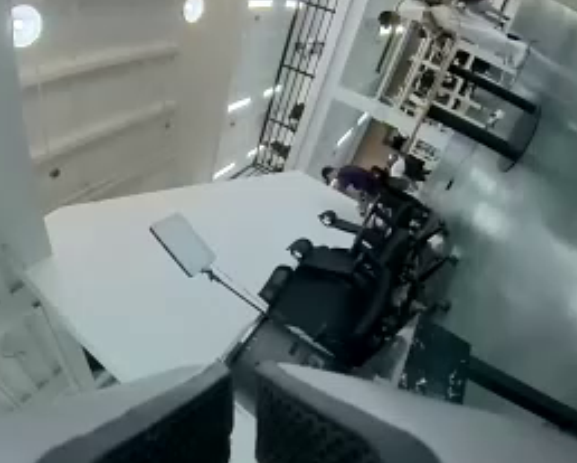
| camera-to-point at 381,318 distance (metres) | 1.97 |
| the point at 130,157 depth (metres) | 6.97 |
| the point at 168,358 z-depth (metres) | 2.04 |
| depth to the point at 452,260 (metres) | 2.35 |
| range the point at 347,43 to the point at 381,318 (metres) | 5.00 |
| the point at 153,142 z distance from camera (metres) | 7.33 |
